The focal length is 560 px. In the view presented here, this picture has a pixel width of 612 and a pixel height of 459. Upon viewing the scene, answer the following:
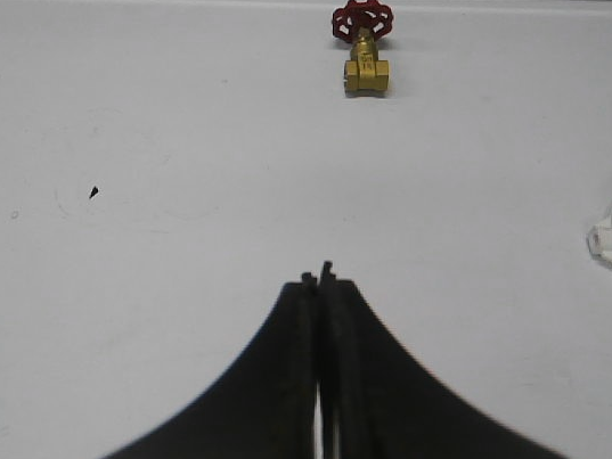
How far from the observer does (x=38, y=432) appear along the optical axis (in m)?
0.317

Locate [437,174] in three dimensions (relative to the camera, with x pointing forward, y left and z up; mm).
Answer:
(413, -98, 41)

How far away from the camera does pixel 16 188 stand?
1.313ft

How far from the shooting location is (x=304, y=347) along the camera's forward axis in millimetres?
92

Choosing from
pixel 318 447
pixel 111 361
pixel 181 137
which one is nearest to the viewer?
pixel 318 447

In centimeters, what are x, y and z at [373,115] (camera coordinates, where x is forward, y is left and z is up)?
(44.4, -5.4, 9.2)

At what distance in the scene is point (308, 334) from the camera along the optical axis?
0.098 metres

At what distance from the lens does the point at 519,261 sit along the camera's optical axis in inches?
14.79

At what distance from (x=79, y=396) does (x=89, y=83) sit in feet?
0.833

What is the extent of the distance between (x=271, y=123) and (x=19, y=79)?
212mm

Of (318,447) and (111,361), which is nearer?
(318,447)

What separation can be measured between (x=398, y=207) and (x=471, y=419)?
0.333m

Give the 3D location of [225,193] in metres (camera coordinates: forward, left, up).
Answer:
(0.402, 0.058, 0.026)

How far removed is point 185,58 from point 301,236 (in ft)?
0.665

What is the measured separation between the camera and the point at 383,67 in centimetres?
43.8

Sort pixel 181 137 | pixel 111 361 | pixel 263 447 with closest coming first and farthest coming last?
pixel 263 447
pixel 111 361
pixel 181 137

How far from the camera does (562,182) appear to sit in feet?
1.349

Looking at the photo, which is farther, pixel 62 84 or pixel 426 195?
pixel 62 84

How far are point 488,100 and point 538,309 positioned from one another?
183 millimetres

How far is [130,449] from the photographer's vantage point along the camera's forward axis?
0.063 m

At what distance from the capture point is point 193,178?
408 mm

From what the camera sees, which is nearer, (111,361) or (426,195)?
(111,361)

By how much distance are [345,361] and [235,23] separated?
468mm
